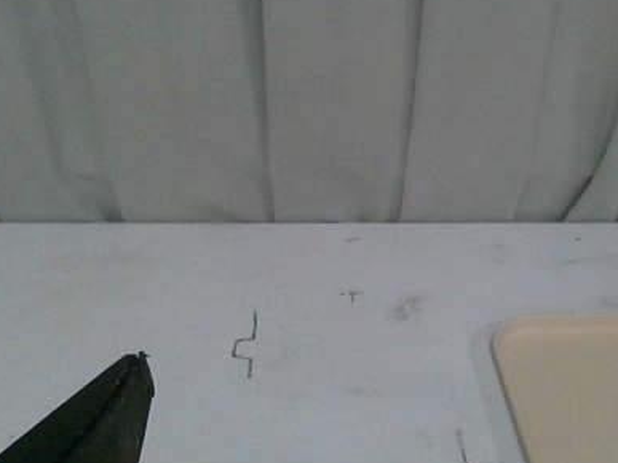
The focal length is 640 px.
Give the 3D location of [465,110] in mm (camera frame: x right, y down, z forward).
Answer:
(129, -99, 516)

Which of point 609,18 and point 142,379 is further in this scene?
point 609,18

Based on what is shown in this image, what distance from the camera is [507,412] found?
0.41m

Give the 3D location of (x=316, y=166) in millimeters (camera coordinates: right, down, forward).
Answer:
(7, -57, 560)

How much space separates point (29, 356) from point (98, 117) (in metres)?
0.20

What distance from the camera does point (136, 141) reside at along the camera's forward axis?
0.55m

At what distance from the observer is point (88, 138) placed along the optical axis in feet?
1.82

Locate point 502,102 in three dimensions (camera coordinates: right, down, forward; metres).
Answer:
(0.158, -0.105, 0.511)

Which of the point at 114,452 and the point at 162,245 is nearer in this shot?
the point at 114,452

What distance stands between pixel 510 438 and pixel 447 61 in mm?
278

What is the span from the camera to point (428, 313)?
0.50 meters

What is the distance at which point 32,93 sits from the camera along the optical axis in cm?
52.2

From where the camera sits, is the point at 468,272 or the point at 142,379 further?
the point at 468,272

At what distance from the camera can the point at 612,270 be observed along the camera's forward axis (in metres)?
0.54

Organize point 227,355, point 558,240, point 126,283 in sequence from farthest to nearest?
point 558,240 → point 126,283 → point 227,355

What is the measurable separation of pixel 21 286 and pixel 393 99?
1.135 feet

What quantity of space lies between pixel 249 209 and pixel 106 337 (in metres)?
0.18

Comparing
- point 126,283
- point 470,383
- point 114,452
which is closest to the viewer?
point 114,452

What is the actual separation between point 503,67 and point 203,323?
1.008 ft

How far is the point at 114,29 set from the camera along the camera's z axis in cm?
47.8

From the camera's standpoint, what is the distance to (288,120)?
1.728 ft

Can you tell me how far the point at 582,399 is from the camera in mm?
419

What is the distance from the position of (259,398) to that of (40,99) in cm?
30.4
